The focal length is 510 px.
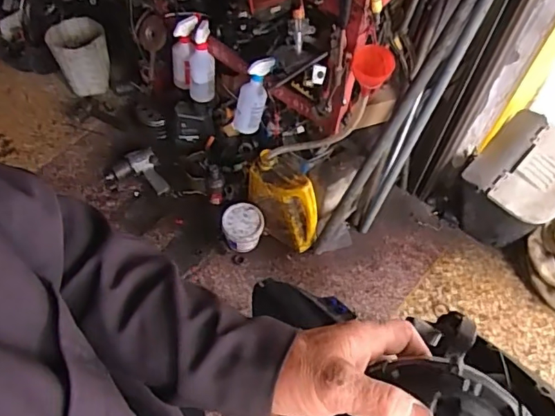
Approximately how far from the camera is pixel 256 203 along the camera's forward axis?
1.50 meters

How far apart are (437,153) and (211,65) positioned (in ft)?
2.38

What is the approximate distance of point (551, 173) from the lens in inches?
60.28

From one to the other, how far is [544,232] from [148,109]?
129.0cm

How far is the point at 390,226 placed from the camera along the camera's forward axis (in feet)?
5.36

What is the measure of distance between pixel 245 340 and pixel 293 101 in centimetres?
109.9

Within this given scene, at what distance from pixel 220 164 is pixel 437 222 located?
725mm

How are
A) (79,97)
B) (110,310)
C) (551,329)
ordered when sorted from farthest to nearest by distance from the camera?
(79,97) → (551,329) → (110,310)

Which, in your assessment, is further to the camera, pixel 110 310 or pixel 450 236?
pixel 450 236

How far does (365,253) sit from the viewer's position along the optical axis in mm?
1604

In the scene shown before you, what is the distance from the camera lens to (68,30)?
177.5cm

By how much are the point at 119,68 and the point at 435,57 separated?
1123 millimetres

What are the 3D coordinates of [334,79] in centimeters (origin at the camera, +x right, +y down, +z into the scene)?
(12.3, -27.9, 113.8)

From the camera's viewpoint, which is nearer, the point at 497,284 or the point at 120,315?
the point at 120,315

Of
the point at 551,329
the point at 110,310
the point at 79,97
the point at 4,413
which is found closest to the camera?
the point at 4,413

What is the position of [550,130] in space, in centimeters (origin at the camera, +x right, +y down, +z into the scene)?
(82.8, -23.3, 162.7)

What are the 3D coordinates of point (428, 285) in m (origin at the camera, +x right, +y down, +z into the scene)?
(0.455, 0.236, 1.571)

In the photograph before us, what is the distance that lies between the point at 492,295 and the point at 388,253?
32.1 cm

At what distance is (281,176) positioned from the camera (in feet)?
4.45

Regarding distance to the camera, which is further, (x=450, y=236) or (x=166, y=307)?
(x=450, y=236)

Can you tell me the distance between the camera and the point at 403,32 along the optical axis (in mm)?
1238

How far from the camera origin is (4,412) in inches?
7.57

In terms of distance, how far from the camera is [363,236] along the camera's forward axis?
5.288ft
